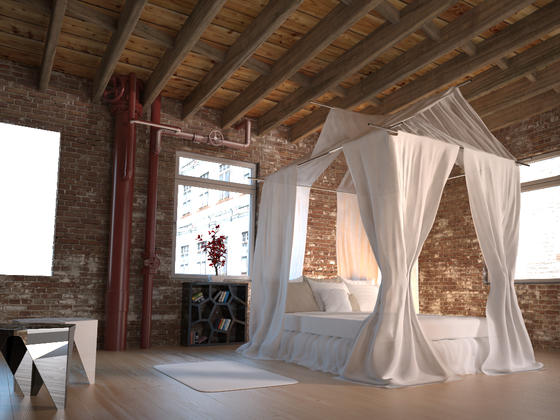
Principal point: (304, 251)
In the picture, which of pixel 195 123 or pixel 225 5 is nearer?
pixel 225 5

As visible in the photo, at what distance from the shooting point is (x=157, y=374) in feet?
13.7

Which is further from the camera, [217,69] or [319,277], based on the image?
[319,277]

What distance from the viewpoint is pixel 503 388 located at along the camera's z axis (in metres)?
3.72

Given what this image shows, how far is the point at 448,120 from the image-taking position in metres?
4.95

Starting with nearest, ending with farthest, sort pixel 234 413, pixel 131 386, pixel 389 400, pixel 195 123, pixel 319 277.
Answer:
pixel 234 413
pixel 389 400
pixel 131 386
pixel 195 123
pixel 319 277

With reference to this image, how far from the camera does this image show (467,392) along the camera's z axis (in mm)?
3538

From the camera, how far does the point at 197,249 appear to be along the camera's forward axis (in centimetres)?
682

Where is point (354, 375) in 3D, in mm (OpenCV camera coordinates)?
(418, 1016, 3944)

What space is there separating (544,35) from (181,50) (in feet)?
12.9

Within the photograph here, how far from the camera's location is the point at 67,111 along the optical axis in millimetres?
5937

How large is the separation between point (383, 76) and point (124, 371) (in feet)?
14.4

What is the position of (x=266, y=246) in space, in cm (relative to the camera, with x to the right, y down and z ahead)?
(-44, -6, 562)

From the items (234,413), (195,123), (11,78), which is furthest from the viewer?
(195,123)

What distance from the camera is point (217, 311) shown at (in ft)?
22.4

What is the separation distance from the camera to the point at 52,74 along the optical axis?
5871 millimetres

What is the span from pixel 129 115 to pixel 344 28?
2854 millimetres

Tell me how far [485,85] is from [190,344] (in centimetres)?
497

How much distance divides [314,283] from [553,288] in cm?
319

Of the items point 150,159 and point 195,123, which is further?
point 195,123

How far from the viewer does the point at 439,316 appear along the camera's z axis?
15.9 feet

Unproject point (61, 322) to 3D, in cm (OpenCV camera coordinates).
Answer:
(-174, 51, 347)

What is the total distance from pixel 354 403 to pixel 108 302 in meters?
3.80
